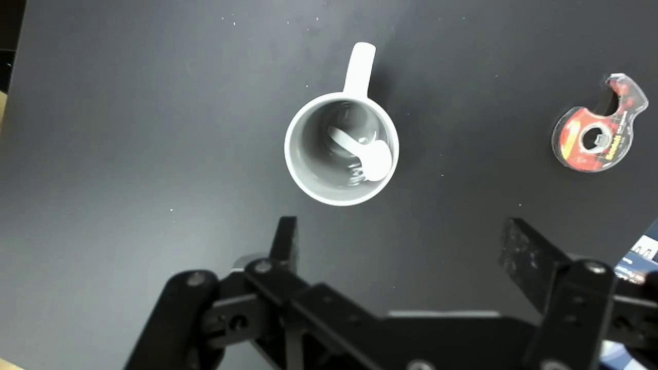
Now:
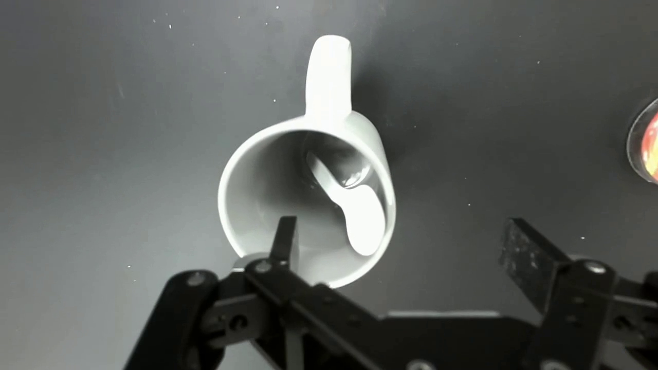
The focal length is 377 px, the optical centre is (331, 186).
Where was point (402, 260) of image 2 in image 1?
[390, 215]
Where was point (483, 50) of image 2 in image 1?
[460, 64]
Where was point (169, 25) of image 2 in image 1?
[234, 23]
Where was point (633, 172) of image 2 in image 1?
[555, 159]
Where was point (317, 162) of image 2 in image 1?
[338, 131]
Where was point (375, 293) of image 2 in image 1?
[367, 241]
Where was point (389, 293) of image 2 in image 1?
[378, 242]
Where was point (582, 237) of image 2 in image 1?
[520, 205]
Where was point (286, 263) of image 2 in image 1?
on the gripper
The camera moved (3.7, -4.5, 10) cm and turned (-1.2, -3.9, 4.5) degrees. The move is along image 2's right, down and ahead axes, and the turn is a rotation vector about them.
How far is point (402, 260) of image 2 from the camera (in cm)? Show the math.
Same point in image 1: (390, 215)
Lens distortion: small
Without the rotation = (390, 215) rotated by (1.2, 3.9, -4.5) degrees = (418, 202)
Shift in y = 202 - 260 = -58 px
Pixels from centre = 202 - 186 = 16 px
Depth = (focal length × move down - pixels from centre × move ahead) / shift = (377 × (-4.5) - 16 × 10) / (-58) = (-1696.5 - 160) / (-58) = -1856.5 / (-58) = 32.0 cm
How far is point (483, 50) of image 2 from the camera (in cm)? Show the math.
Same point in image 1: (460, 64)
Lens distortion: small
Without the rotation = (460, 64) rotated by (1.2, 3.9, -4.5) degrees = (480, 41)
Shift in y = 41 - 50 = -9 px, too small to triangulate
Estimated depth ≈ 26.1 cm
